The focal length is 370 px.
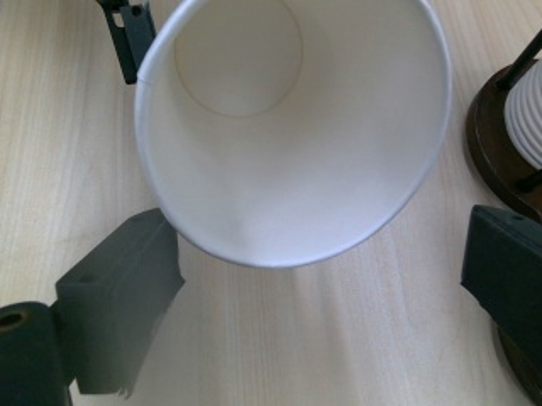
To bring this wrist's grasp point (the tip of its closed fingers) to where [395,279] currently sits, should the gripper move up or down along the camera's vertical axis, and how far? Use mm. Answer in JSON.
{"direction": "down", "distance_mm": 31}

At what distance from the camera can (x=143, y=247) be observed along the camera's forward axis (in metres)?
0.072

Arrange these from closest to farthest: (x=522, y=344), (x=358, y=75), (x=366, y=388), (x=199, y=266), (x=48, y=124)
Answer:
(x=522, y=344), (x=358, y=75), (x=366, y=388), (x=199, y=266), (x=48, y=124)

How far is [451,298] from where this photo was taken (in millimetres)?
181

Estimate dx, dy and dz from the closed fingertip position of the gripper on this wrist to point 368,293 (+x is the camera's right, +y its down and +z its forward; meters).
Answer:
(0.035, 0.037, 0.071)

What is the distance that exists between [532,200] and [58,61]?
0.288 m

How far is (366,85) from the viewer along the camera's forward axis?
112 mm

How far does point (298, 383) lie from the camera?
17.0cm

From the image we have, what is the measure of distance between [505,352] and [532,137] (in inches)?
4.29

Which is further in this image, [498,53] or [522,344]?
[498,53]

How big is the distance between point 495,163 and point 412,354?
111 mm

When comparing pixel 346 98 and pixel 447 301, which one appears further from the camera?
pixel 447 301

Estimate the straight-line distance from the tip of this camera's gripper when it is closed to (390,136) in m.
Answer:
0.035

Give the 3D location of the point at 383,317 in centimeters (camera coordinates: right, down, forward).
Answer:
(5.6, 5.6, 17.9)

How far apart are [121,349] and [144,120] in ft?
0.136

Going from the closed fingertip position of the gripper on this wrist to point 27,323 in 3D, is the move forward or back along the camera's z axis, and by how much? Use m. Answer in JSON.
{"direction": "back", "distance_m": 0.054}

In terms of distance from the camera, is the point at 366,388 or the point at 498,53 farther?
the point at 498,53

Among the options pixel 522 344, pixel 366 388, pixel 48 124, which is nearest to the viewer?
pixel 522 344

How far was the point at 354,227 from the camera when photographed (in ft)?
0.334

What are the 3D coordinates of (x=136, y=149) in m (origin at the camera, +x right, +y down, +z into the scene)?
(-0.076, -0.030, 0.212)

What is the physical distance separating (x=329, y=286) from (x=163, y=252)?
0.397 ft

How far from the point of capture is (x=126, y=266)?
0.067 m

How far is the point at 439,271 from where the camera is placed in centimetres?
18.6

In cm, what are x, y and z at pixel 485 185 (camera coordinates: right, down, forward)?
(12.1, -1.0, 20.2)

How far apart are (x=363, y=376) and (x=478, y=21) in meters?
0.241

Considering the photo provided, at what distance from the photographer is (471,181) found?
203mm

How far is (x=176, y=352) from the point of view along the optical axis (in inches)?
6.90
